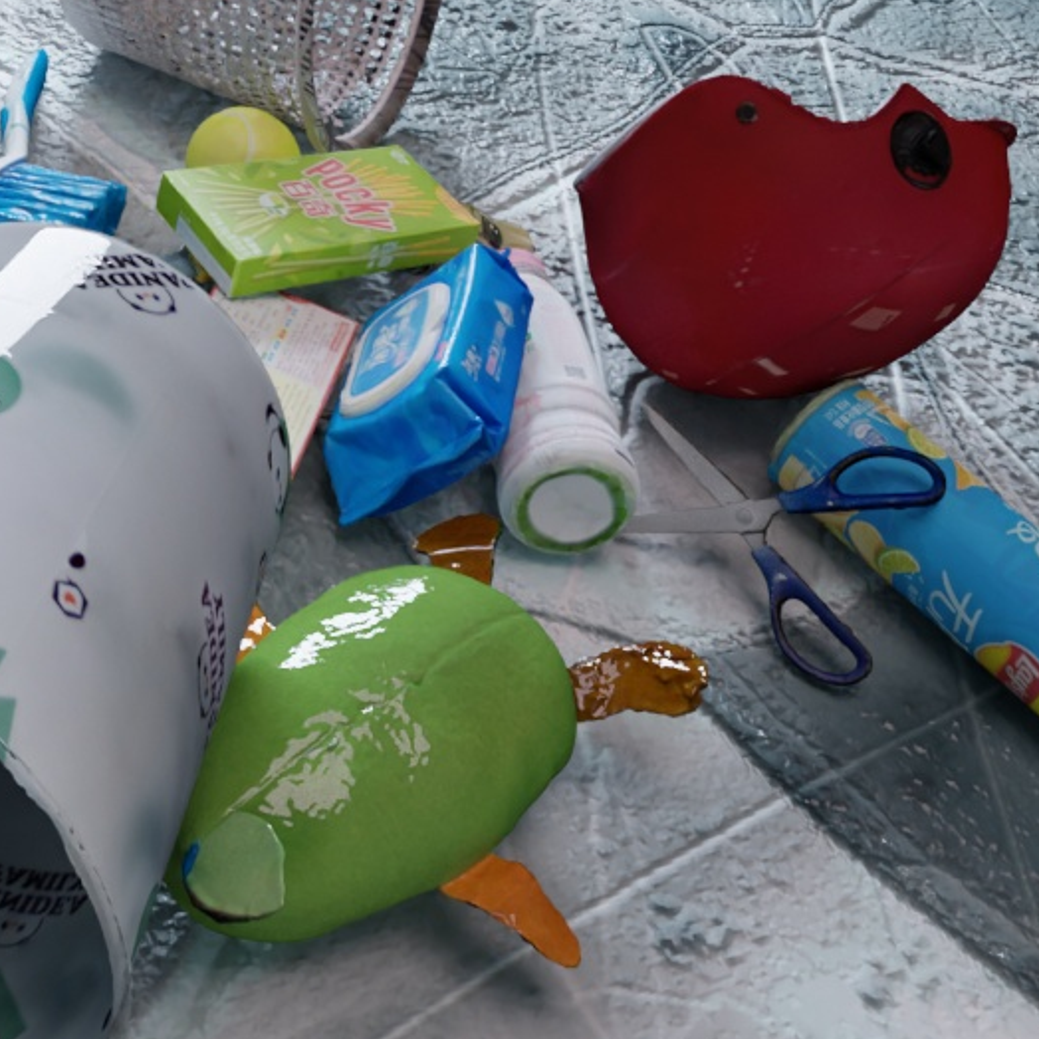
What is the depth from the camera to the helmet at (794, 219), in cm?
96.3
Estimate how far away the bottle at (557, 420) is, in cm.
93.6
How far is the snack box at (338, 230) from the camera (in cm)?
97.3
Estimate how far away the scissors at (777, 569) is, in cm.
88.1
